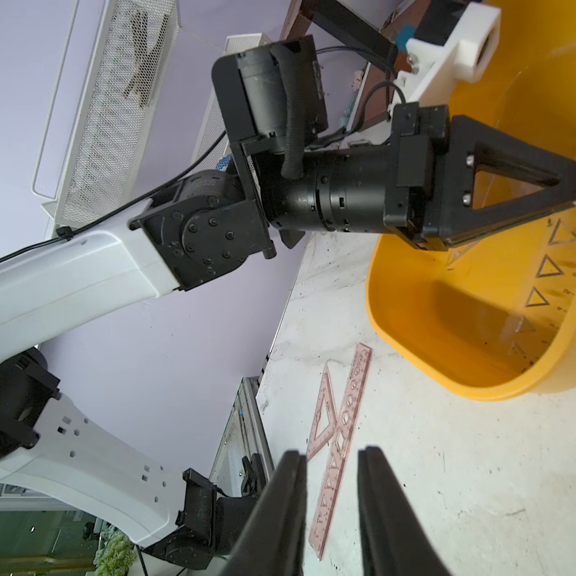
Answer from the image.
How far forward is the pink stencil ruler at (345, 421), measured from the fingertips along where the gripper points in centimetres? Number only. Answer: 19.8
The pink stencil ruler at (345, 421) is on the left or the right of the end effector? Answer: right
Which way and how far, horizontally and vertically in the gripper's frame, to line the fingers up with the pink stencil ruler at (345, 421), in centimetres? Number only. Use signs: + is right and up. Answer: (1.7, -20.5)
